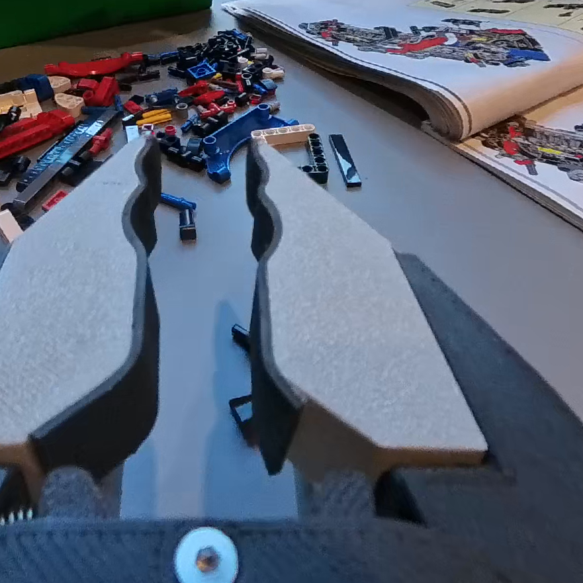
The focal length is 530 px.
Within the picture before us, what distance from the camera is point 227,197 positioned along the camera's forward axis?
11.13 inches

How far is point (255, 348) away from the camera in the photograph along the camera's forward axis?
8.5 cm

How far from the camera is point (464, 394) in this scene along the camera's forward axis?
7.9 centimetres

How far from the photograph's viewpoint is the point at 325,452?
74 millimetres

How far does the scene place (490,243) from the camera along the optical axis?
0.272 metres

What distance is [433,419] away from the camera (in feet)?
0.246

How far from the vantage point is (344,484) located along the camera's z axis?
66mm
